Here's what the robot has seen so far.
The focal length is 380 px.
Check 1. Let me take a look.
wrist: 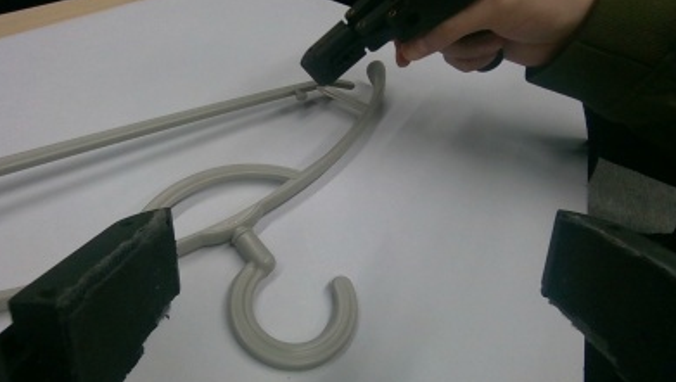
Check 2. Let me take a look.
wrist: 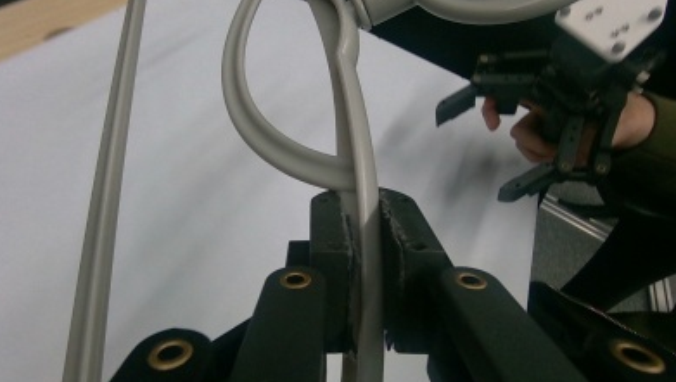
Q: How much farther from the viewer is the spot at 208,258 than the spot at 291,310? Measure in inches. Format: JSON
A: {"result_in": 8.2}
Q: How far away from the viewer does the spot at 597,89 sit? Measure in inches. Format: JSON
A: {"result_in": 11.1}
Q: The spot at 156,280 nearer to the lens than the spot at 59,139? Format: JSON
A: {"result": true}
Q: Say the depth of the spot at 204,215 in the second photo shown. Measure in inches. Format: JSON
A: {"result_in": 11.4}
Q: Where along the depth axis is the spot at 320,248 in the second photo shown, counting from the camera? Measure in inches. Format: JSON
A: {"result_in": 3.1}
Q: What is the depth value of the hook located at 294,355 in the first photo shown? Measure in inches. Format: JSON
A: {"result_in": 7.0}
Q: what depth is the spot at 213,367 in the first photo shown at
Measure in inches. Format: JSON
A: {"result_in": 6.6}
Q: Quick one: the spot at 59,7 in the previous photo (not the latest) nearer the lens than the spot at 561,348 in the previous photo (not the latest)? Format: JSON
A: {"result": false}
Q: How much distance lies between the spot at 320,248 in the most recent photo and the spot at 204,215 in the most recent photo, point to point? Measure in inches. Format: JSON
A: {"result_in": 9.2}
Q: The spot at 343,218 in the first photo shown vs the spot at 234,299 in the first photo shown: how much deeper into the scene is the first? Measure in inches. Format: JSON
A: {"result_in": 2.2}
